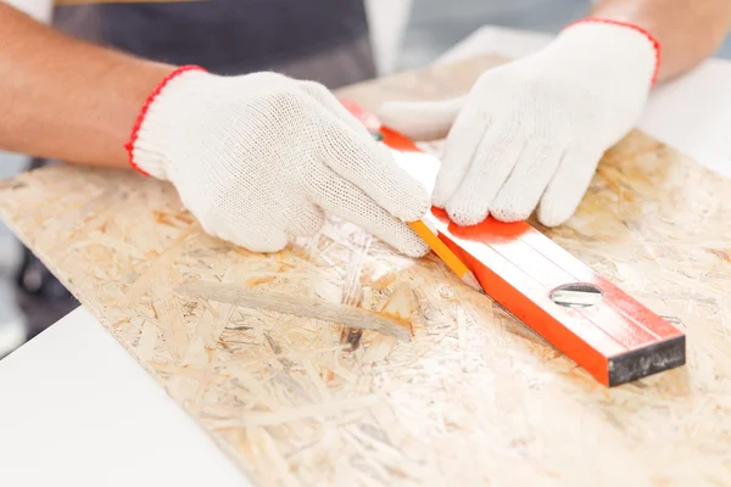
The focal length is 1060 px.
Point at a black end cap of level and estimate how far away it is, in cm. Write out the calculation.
Location: (647, 360)
Edge pixels: (609, 375), (685, 347)
Size in pixels = √((685 - 609)² + (375 - 347)²) = 81 px
True size ≈ 4.4 cm
Depth = focal length × true size / size in pixels = 1060 × 4.4 / 81 = 57.6 cm
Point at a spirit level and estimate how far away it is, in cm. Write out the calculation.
Location: (550, 285)
Edge pixels: (347, 107), (662, 370)
Size in pixels = √((662 - 347)² + (370 - 107)²) = 410 px
True size ≈ 23.9 cm
Depth = focal length × true size / size in pixels = 1060 × 23.9 / 410 = 61.8 cm
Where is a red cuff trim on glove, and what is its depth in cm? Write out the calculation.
Location: (148, 107)
Edge pixels: (129, 164), (180, 66)
Size in pixels = √((180 - 129)² + (164 - 66)²) = 110 px
True size ≈ 7.7 cm
Depth = focal length × true size / size in pixels = 1060 × 7.7 / 110 = 74.2 cm
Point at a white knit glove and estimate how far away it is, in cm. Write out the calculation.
Location: (272, 160)
Edge pixels: (140, 116), (425, 211)
Size in pixels = √((425 - 140)² + (211 - 116)²) = 300 px
True size ≈ 19.5 cm
Depth = focal length × true size / size in pixels = 1060 × 19.5 / 300 = 68.9 cm
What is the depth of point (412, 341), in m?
0.625
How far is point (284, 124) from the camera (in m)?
0.678
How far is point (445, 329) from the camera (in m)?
0.634
